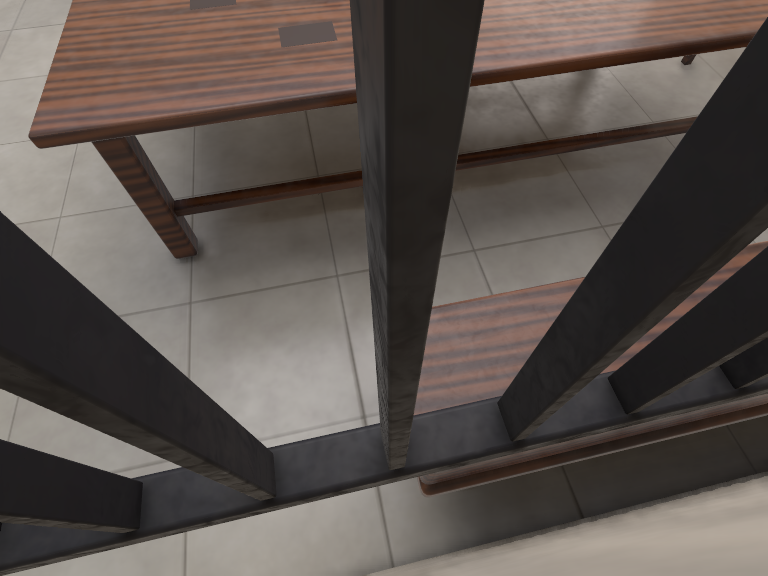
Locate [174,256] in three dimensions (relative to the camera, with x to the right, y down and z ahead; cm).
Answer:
(-89.1, -13.4, 184.1)

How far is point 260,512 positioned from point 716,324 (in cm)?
61.4

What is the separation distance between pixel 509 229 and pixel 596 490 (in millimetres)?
1069

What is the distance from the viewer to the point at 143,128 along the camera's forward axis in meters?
1.212

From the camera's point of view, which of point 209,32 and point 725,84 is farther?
point 209,32

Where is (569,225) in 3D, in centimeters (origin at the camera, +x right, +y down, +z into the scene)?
(83.2, -28.0, 194.2)

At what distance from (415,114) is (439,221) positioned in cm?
5.0

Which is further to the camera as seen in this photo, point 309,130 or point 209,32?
point 309,130

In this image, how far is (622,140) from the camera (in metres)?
1.875

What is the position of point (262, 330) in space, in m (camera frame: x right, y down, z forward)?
(-0.472, 0.165, 1.682)

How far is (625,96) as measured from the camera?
2426 millimetres

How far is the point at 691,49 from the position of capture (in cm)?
138.5

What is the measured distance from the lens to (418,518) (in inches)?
52.61

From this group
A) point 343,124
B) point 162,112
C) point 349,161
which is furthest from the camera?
point 343,124

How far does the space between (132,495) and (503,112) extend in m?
2.388

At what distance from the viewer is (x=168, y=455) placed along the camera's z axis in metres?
0.331

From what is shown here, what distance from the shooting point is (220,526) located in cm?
133.1

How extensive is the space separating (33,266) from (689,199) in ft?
1.112

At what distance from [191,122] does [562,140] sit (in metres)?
1.462

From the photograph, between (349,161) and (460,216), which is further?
(349,161)

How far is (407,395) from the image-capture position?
334 mm

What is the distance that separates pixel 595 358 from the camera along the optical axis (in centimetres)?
36.8

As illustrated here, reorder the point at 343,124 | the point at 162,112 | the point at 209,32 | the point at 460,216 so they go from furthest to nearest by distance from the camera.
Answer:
1. the point at 343,124
2. the point at 460,216
3. the point at 209,32
4. the point at 162,112
